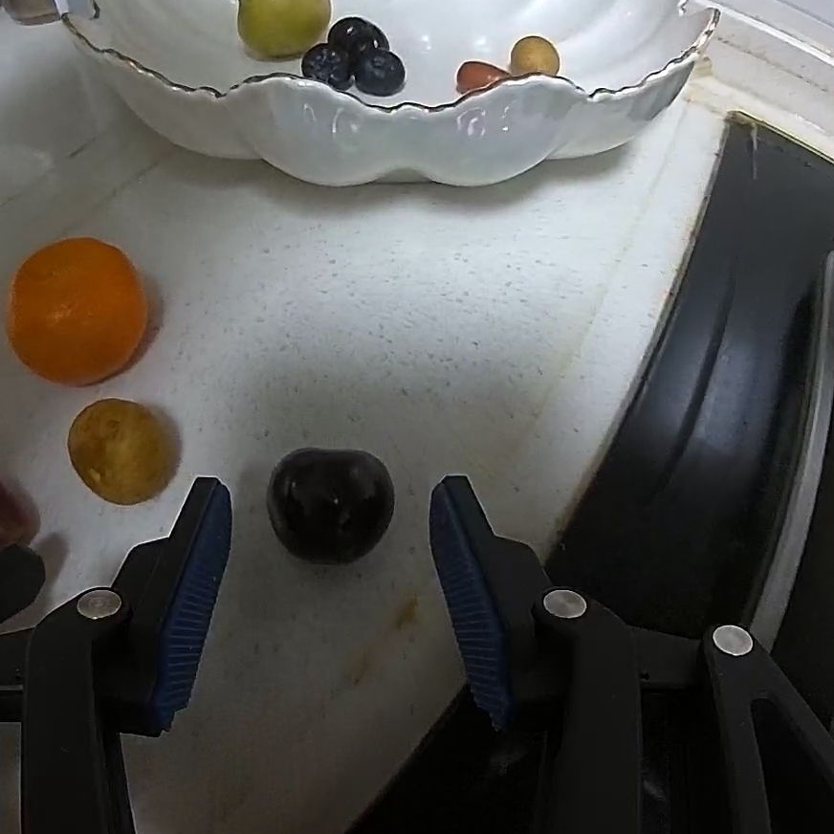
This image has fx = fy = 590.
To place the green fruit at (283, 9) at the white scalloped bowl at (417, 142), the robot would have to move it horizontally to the right in the image.
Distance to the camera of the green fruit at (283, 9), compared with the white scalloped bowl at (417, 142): farther.
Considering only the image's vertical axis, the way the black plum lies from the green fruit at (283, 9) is down.
